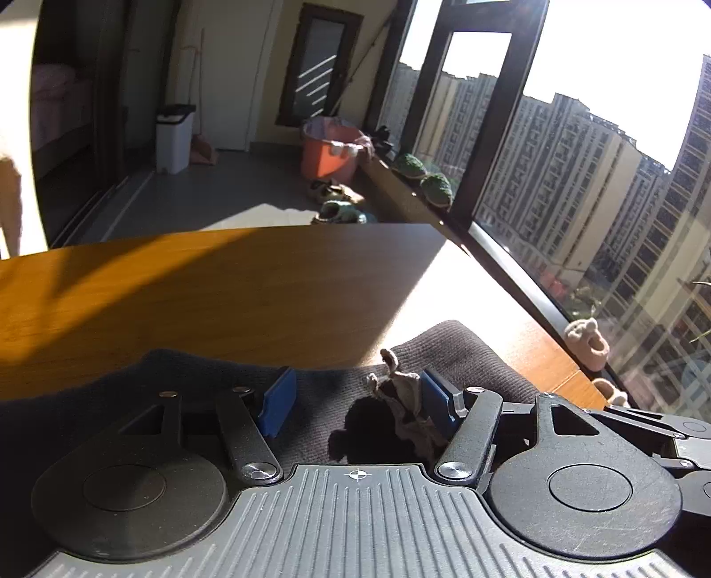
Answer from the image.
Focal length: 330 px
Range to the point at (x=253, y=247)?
287 millimetres
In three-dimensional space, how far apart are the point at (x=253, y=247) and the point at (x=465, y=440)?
257 millimetres
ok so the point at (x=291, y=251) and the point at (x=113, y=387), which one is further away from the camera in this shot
the point at (x=291, y=251)
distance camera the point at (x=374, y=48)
1963 millimetres
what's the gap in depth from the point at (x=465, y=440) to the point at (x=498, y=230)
1151 millimetres
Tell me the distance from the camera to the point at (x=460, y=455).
65 millimetres
